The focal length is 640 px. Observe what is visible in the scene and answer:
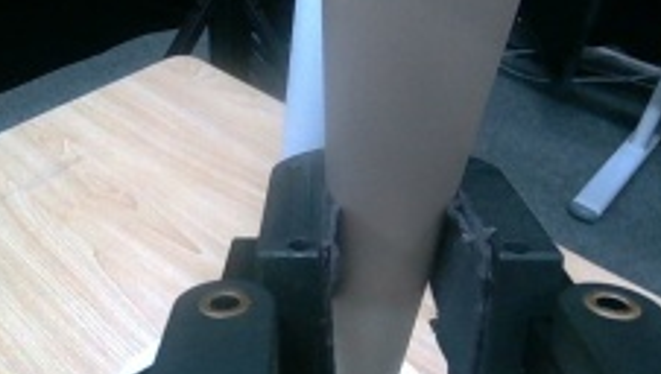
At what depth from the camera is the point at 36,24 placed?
1476 mm

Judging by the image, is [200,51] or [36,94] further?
[200,51]

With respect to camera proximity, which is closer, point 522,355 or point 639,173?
point 522,355

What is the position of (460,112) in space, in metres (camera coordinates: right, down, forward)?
(0.015, -0.009, 0.076)

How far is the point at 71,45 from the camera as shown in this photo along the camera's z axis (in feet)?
5.165

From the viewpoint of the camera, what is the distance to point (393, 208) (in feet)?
0.278

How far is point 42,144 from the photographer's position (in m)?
0.552

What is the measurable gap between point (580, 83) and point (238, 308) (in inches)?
84.06

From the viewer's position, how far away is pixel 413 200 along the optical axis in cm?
8.4

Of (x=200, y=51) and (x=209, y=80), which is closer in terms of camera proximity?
(x=209, y=80)

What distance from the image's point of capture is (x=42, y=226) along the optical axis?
0.476 metres

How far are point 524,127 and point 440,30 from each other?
1833 millimetres

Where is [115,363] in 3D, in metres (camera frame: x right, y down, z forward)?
(-0.133, 0.109, 0.391)

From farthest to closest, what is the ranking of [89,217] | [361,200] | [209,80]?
[209,80] → [89,217] → [361,200]

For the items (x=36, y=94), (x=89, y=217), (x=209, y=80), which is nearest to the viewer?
(x=89, y=217)

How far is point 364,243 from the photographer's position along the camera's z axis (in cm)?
8.9

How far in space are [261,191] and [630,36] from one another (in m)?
1.874

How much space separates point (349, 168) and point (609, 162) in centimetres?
171.5

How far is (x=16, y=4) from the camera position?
141.0cm

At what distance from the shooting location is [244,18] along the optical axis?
163.4 centimetres

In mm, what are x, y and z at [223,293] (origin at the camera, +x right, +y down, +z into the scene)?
(-12, 12, 72)

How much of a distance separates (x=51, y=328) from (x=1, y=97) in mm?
1337

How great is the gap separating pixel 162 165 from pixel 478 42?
50.3 cm
